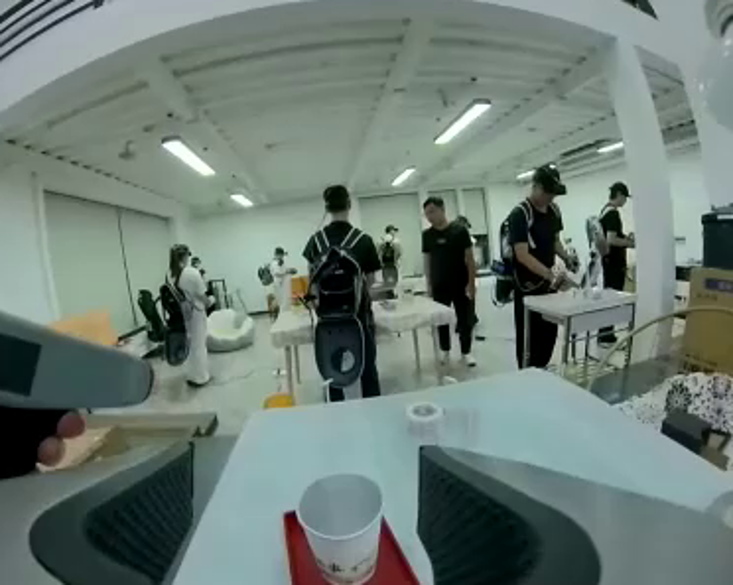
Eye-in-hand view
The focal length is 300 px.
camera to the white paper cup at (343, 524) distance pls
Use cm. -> ~22.7 centimeters.
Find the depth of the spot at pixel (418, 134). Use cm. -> ~407.4 centimeters.
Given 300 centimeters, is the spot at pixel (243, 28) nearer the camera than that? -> Yes.
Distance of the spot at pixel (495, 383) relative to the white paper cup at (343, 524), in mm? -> ~433 millimeters.
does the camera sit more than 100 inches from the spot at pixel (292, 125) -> Yes.
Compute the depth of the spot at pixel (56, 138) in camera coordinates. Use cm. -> ~178.1 centimeters.
